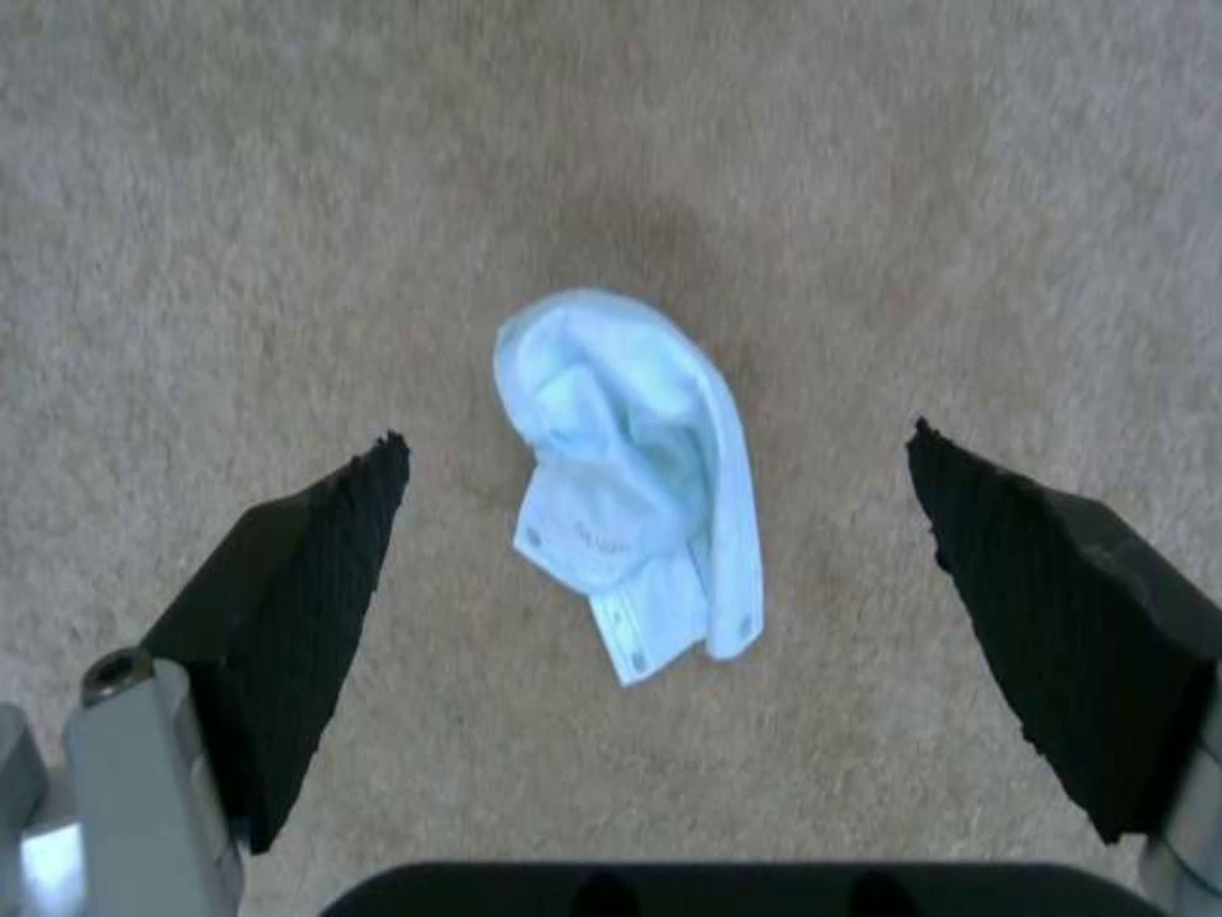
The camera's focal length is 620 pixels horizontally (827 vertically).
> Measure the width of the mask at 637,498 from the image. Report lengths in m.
0.085 m.
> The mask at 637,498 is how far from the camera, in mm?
222 mm.
